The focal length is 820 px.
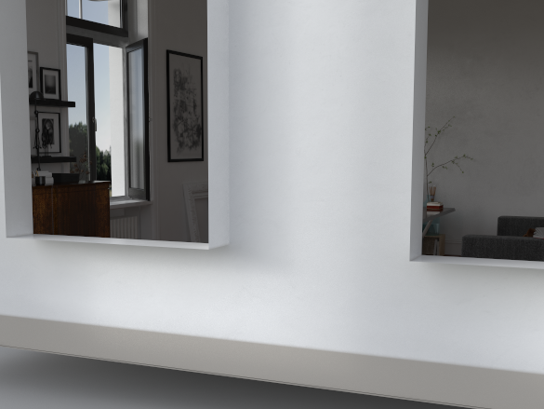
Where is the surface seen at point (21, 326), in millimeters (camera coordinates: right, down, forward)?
(-1917, 932, 6203)

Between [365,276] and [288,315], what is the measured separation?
589 mm

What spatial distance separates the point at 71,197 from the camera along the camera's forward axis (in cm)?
703

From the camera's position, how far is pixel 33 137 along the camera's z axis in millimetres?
7584

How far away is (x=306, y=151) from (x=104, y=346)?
6.88 ft

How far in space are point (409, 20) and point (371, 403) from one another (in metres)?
2.87

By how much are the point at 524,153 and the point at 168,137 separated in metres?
4.85

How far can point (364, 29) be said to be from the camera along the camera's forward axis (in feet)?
16.5

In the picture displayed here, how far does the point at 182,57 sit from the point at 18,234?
15.5ft

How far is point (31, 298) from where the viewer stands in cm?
615

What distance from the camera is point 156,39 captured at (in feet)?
31.4

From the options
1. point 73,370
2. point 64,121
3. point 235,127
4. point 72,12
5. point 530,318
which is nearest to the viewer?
point 530,318

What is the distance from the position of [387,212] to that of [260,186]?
33.4 inches

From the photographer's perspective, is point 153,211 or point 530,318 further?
point 153,211

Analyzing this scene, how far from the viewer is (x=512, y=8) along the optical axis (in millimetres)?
11282

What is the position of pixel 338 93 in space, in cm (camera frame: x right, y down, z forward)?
(40, -67, 511)

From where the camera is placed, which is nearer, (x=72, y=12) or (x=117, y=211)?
(x=72, y=12)

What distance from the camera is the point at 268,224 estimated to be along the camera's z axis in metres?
5.35

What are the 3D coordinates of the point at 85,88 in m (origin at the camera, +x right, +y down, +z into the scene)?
(-2.00, -1.23, 8.82)

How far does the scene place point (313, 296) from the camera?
5253 mm

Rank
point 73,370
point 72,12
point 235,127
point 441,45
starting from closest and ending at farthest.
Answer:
1. point 235,127
2. point 73,370
3. point 72,12
4. point 441,45

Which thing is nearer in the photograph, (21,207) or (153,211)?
(21,207)

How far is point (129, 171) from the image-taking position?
9546 millimetres
